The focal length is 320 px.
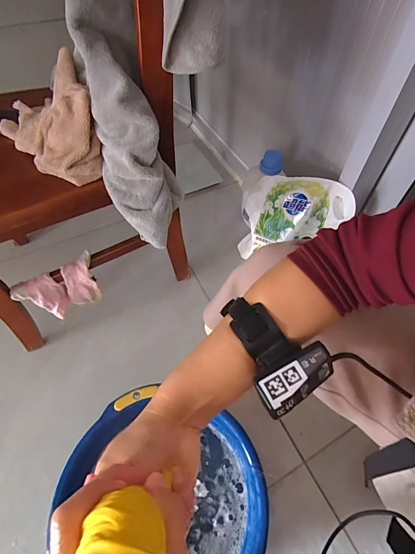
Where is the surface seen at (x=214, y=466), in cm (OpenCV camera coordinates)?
(1.4, 34.1, 62.1)

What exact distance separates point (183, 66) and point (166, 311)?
1.982ft

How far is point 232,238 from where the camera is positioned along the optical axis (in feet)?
3.290

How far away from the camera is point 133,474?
24.2cm

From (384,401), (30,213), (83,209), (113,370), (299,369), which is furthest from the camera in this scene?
(113,370)

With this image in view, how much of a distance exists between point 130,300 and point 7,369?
0.317 m

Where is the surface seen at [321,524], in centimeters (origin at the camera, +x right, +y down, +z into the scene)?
(21.1, 45.1, 63.2)

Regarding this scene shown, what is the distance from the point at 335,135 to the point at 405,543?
758 millimetres

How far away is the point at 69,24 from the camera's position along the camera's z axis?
38.4cm

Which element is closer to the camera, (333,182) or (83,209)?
(83,209)

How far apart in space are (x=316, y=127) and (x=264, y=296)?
634 millimetres

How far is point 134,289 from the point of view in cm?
92.2

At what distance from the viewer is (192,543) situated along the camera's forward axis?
1.872ft

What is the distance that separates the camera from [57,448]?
69.9 centimetres

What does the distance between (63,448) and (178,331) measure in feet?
1.095

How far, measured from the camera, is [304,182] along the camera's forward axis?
0.755 meters

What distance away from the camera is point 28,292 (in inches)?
25.70

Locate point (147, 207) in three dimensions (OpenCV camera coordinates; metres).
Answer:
(-0.098, -0.116, 0.519)

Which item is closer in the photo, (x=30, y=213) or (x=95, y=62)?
(x=95, y=62)

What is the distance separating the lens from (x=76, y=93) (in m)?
0.499

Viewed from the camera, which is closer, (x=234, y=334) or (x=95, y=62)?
(x=234, y=334)

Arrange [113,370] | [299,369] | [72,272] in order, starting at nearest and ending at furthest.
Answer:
[299,369] → [72,272] → [113,370]

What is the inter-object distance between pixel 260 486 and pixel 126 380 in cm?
36.1
